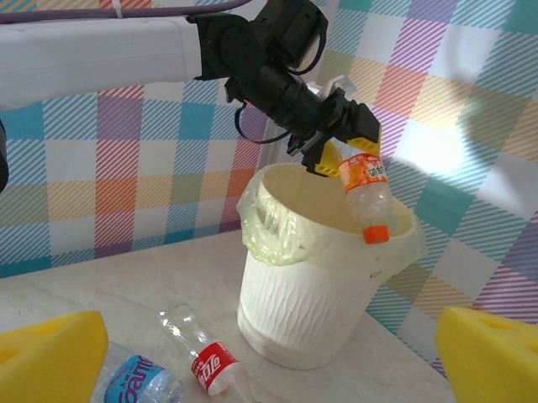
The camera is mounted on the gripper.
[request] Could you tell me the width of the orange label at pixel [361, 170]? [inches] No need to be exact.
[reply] 2 in
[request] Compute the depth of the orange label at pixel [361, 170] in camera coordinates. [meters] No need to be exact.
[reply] 0.41 m
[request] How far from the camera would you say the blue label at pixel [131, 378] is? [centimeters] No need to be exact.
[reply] 43 cm
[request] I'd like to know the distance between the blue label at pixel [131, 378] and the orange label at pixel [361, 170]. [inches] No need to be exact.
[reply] 16 in
